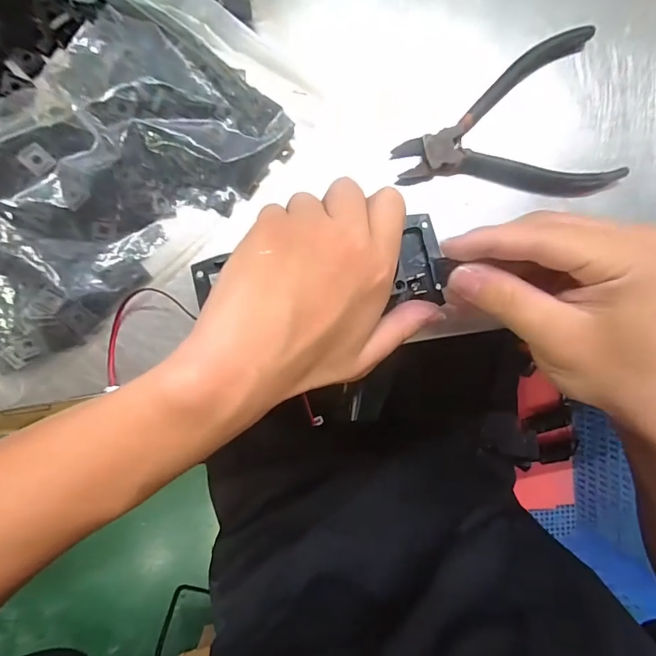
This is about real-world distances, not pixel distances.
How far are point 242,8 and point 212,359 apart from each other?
0.206 metres

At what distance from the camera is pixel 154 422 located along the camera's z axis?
0.165 m

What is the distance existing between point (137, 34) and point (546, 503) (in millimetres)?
1130

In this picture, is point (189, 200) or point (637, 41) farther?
point (637, 41)

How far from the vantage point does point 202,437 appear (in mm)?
177

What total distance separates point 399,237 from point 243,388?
0.354 ft

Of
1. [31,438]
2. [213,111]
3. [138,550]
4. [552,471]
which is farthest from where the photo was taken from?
[138,550]

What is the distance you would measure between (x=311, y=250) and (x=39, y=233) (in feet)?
0.468

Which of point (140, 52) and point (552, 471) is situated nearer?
point (140, 52)

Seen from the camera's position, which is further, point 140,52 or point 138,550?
point 138,550

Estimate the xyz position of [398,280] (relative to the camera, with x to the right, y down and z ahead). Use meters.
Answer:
(0.039, -0.024, 0.222)

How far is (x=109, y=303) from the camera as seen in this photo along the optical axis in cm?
25.3

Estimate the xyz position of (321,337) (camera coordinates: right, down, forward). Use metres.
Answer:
(-0.002, 0.006, 0.189)

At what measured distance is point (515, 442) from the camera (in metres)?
0.421

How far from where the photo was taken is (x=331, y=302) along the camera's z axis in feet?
0.615

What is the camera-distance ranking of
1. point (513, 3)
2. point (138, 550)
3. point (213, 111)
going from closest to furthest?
1. point (213, 111)
2. point (513, 3)
3. point (138, 550)

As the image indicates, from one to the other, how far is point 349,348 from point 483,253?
3.11 inches

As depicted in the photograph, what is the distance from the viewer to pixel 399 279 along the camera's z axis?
22.2 centimetres

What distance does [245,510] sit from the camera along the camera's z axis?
466mm

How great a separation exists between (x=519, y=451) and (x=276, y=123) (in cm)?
38.7

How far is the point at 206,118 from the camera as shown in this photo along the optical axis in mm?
245

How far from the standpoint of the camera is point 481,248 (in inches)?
7.51

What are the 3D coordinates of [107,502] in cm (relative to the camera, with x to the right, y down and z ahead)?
(-9.1, 7.4, 17.2)
